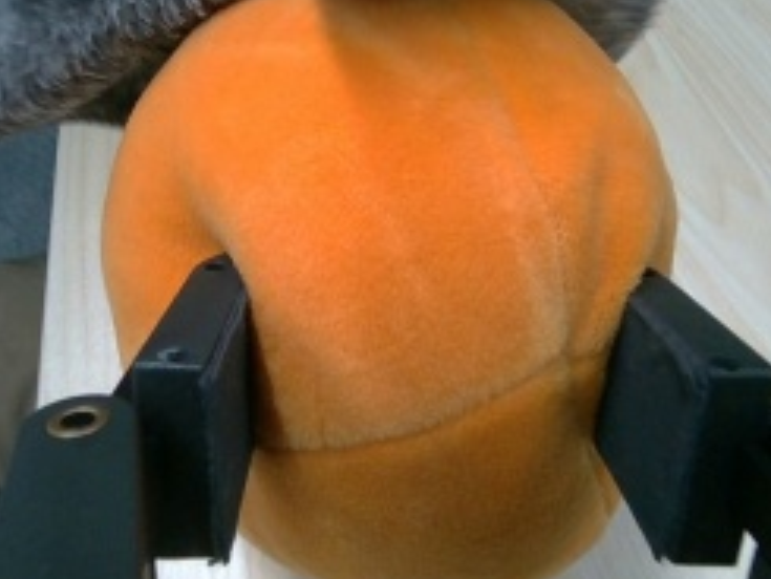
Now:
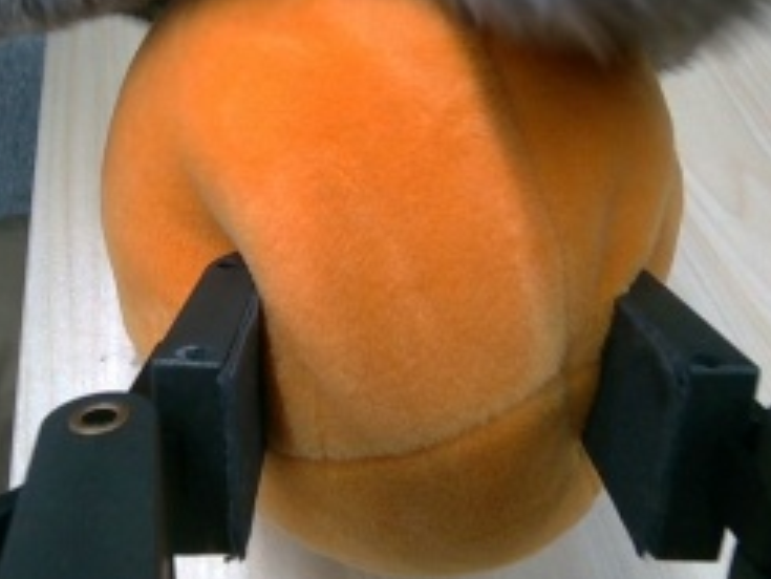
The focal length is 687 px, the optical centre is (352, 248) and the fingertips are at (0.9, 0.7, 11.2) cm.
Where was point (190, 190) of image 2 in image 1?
[182, 200]
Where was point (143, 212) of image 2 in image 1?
[138, 234]
